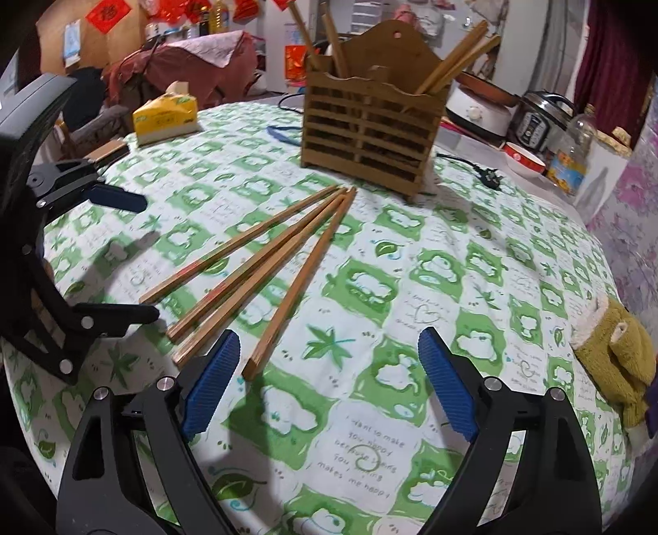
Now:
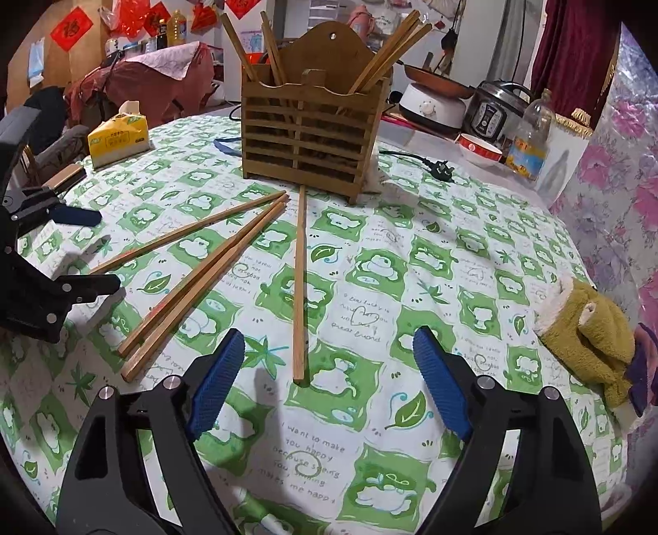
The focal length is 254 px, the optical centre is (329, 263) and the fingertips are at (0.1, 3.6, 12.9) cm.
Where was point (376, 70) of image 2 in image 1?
[444, 74]
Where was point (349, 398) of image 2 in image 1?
[411, 394]
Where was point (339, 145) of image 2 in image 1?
[402, 143]
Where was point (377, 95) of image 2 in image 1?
[443, 98]
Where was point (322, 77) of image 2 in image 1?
[386, 74]
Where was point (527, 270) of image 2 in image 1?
[566, 284]
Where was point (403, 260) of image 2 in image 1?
[460, 263]
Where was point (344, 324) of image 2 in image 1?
[408, 320]
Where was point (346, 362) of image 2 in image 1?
[410, 358]
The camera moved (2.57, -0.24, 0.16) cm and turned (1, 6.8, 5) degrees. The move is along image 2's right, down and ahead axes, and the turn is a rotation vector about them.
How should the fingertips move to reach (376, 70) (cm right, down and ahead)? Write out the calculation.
Same point in image 1: (444, 74)
Lens distortion: too large to triangulate
Estimated depth ≈ 16.9 cm
Right of the camera ≈ 4.0 cm
Down from the camera ≈ -16.7 cm
Offset = (right, down, depth) - fingertips = (4.0, -16.7, 16.9) - (0.1, 3.6, 12.9) = (3.9, -20.3, 4.0) cm
Between the fingers? no
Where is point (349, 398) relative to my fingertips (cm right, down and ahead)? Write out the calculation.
Same point in image 1: (411, 394)
Lens distortion: too large to triangulate
Estimated depth ≈ 12.1 cm
Right of the camera ≈ 1.1 cm
Down from the camera ≈ 7.2 cm
Offset = (right, down, depth) - fingertips = (1.1, 7.2, 12.1) - (0.1, 3.6, 12.9) = (1.0, 3.6, -0.8) cm
Between the fingers? no
